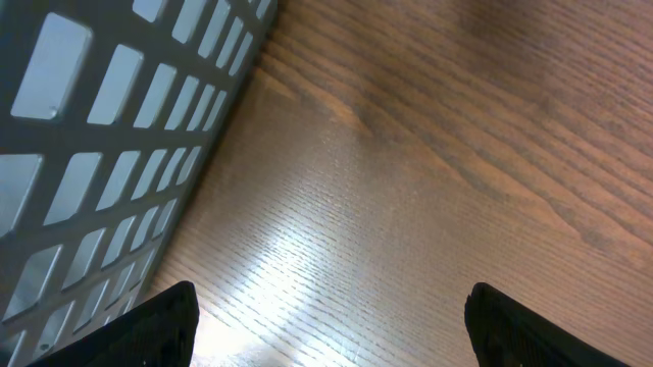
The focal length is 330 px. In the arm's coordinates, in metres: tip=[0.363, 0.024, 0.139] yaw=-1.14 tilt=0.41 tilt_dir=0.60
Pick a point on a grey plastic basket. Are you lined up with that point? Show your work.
Grey plastic basket: pixel (94, 177)
Going straight down, the gripper lands at: (341, 219)
Gap right in the picture ≈ -0.083 m
Gap up in the picture ≈ 0.034 m
Picture right, in the arm's axes = (cos(yaw), sin(yaw)) = (cos(-1.14), sin(-1.14)) = (0.418, -0.909)
Picture up, in the arm's axes = (-sin(yaw), cos(yaw)) = (0.909, 0.418)
Move = gap right · picture right + gap up · picture up = -0.083 · (0.418, -0.909) + 0.034 · (0.909, 0.418) = (-0.004, 0.090) m
New position = tip + move = (0.363, 0.024) + (-0.004, 0.090) = (0.359, 0.114) m
Length of the move = √((-0.004)² + 0.090²) = 0.090 m
Lined up (within 0.02 m)? 0.090 ≥ 0.02, so no
